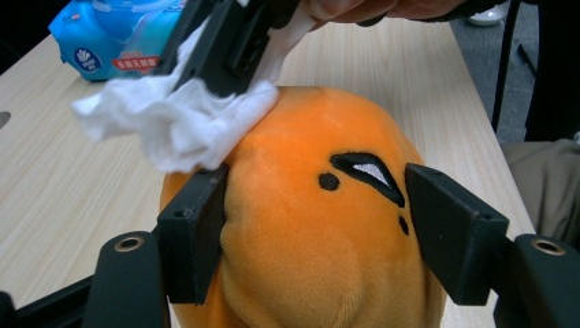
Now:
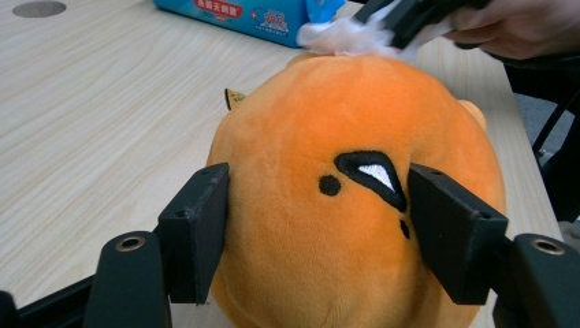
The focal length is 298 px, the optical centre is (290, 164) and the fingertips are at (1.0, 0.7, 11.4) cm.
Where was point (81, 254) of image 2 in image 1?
out of view
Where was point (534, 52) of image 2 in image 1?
[450, 5]
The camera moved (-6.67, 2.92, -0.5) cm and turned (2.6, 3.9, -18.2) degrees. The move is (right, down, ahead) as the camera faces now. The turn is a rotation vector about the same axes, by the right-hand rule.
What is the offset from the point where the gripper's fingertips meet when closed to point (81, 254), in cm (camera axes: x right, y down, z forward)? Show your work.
Match in image 1: out of view, so can't triangulate
Depth by eye: about 15.2 cm
Right of the camera: about -10.8 cm
Down from the camera: about 4.7 cm
Offset = (right, down, depth) - fingertips = (-10.8, 4.7, 15.2) - (1.0, 0.7, 11.4) = (-11.8, 4.0, 3.8) cm
Between the fingers? no
